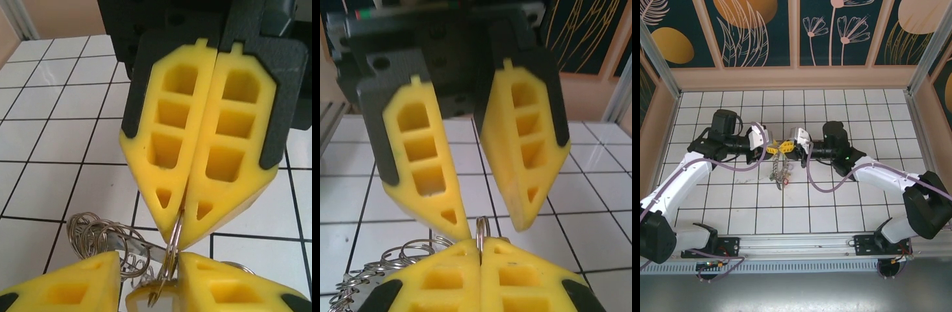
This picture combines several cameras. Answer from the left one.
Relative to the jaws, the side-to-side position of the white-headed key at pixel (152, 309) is 0.2 centimeters right.
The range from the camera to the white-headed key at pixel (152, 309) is 11.5 centimeters.
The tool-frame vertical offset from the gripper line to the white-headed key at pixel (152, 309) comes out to 3.4 centimeters down.
